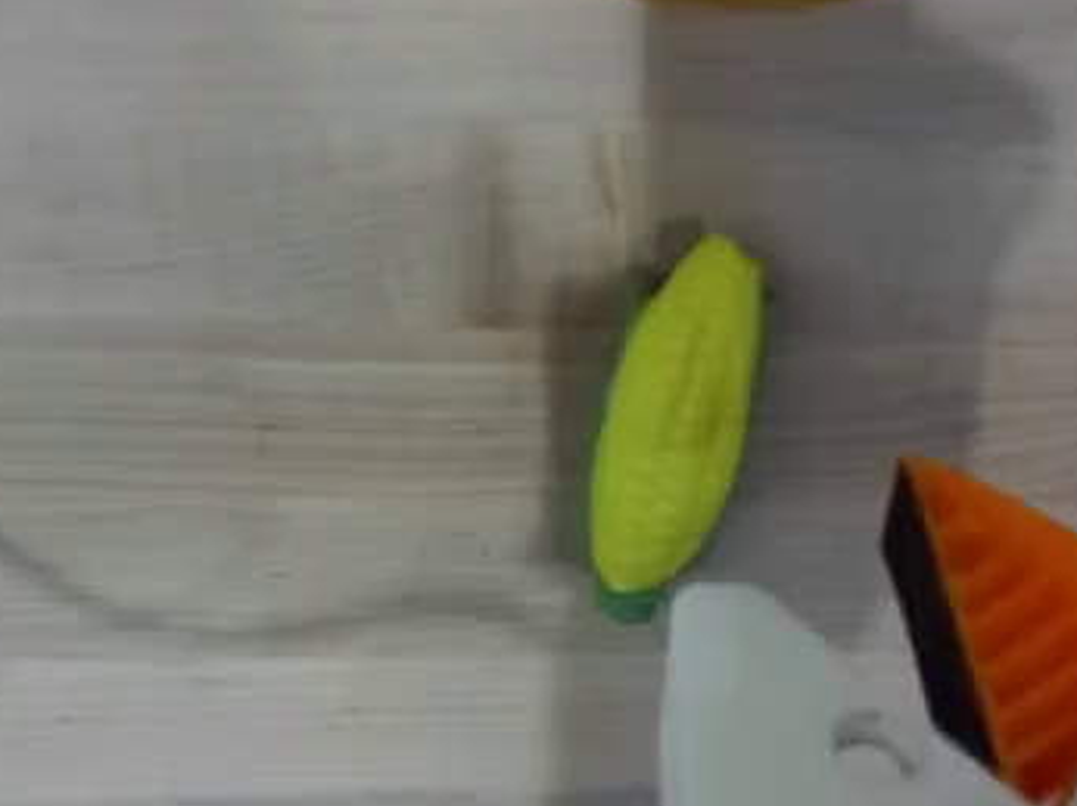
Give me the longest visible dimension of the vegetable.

Roughly 3.8 in

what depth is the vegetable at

Roughly 10.2 in

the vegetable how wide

Roughly 1.3 in

